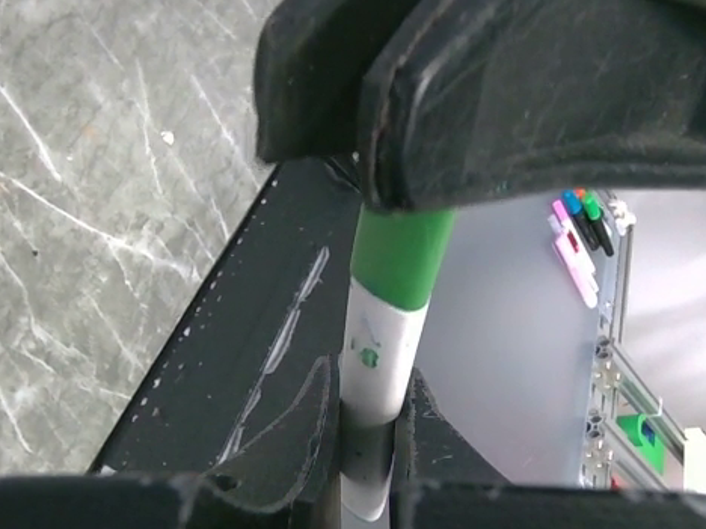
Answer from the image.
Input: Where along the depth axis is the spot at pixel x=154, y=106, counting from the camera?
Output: Somewhere near 16.5 in.
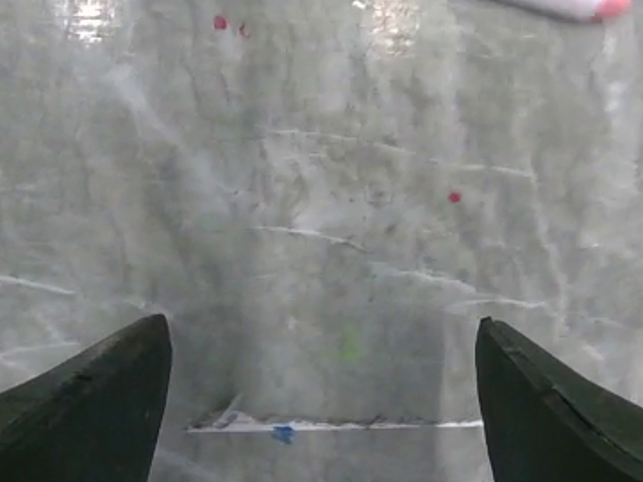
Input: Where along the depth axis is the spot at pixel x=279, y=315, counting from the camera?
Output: Somewhere near 6.8 in.
